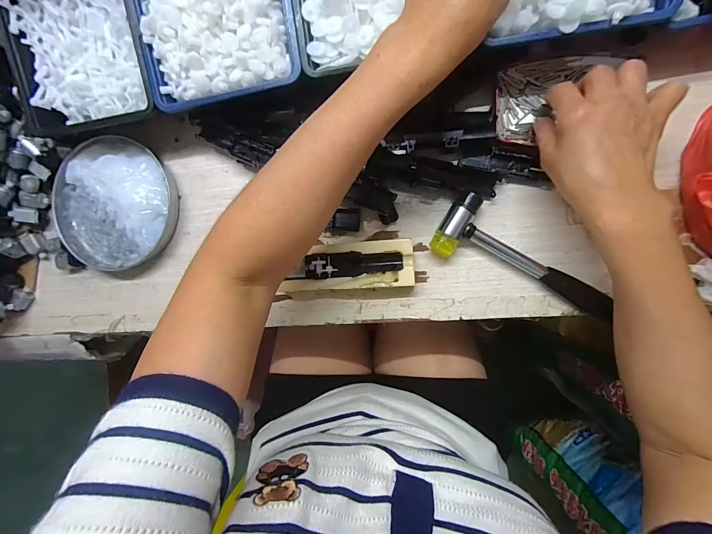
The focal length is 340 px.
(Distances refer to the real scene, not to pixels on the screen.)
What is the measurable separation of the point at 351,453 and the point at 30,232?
44.4 centimetres

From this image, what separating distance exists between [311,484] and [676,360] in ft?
0.842

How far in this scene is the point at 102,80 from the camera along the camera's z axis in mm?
348

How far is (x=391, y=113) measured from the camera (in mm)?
216

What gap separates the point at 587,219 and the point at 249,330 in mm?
252

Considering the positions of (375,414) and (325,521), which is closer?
(325,521)

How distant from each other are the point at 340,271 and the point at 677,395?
0.883 feet

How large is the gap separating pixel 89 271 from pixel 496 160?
0.467 m

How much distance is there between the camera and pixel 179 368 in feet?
0.625

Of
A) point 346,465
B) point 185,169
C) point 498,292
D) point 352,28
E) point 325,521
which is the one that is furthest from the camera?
point 185,169

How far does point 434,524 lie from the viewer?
0.227 m

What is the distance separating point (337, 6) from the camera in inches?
11.07

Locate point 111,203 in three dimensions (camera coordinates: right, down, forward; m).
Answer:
(-0.272, -0.071, 0.381)

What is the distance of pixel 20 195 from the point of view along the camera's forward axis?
392 mm

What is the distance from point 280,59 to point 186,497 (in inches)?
12.73

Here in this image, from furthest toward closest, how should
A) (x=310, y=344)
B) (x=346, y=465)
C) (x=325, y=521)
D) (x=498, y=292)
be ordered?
(x=310, y=344) → (x=498, y=292) → (x=346, y=465) → (x=325, y=521)

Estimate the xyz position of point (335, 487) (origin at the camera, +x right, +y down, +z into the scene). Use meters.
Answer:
(-0.013, 0.142, 0.220)

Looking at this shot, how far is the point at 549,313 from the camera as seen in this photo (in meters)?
0.325

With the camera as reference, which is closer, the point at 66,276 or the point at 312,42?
the point at 312,42

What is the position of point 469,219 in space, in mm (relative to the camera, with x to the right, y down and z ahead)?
(105, -44, 317)

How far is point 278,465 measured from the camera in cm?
23.6

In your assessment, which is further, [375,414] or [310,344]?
[310,344]

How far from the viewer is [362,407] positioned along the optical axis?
0.394 metres
